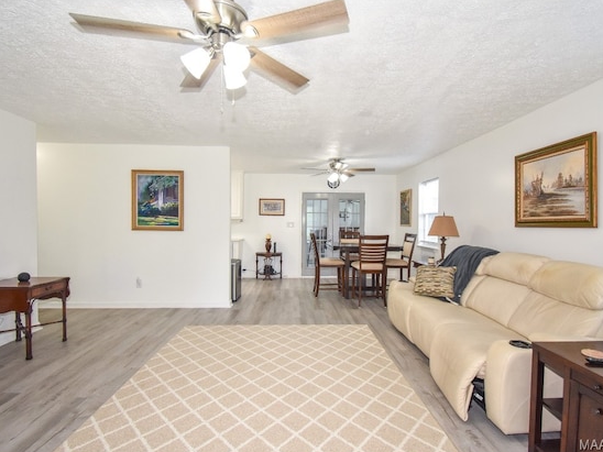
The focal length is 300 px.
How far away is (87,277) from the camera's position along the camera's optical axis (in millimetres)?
4416

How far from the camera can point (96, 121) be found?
11.0ft

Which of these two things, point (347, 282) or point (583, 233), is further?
point (347, 282)

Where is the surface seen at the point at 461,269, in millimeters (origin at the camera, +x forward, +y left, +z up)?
(3430, -1787, -490)

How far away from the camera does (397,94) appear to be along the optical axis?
255 cm

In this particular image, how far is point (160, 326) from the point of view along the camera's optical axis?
3.74 meters

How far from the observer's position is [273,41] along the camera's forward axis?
172cm

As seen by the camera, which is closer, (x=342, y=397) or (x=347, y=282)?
(x=342, y=397)

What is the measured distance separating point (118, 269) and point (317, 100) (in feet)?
12.3

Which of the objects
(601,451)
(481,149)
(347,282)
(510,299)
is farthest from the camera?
(347,282)

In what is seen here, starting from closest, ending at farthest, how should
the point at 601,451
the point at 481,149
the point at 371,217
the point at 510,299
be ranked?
1. the point at 601,451
2. the point at 510,299
3. the point at 481,149
4. the point at 371,217

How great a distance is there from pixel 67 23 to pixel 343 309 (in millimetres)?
4173

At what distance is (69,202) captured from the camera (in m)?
4.37

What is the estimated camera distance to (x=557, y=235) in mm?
2763

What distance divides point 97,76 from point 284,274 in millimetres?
5393

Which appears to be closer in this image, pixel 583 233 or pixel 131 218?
pixel 583 233

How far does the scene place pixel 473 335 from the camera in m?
2.25

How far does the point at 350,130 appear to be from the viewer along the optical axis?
3.61 meters

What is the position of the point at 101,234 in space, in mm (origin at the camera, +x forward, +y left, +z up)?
(4414, 2913, -126)

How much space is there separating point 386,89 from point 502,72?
2.60 ft

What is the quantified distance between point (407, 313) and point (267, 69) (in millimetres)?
2659

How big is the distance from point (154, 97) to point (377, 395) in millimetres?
3086

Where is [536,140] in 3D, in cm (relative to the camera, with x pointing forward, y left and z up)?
(297, -227, 83)
